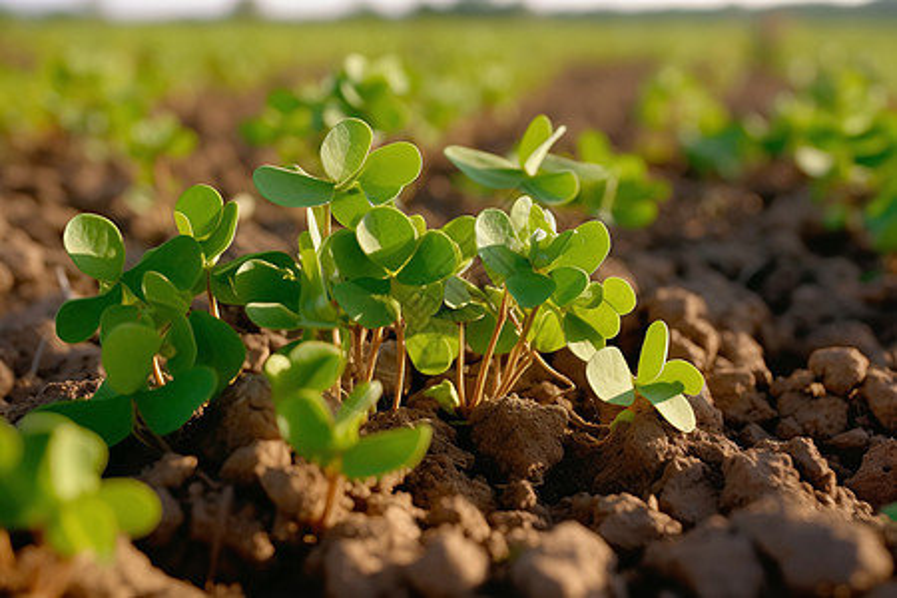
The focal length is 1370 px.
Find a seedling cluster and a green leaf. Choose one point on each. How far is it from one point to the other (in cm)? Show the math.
Seedling cluster: at (359, 309), depth ≈ 33.1 cm
Green leaf: at (98, 415), depth ≈ 32.7 cm
Gap in the image plane ≈ 6.7 cm
Depth gap = 33.1 − 32.7 = 0.4 cm
Total distance = √(gap in the image plane² + depth gap²) = √(6.7² + 0.4²) = 6.7 cm
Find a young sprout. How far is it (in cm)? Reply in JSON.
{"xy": [144, 333], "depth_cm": 31.5}
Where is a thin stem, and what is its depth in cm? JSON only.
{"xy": [489, 353], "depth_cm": 36.1}
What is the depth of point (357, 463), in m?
0.296
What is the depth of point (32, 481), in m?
0.268
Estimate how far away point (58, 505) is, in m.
0.264
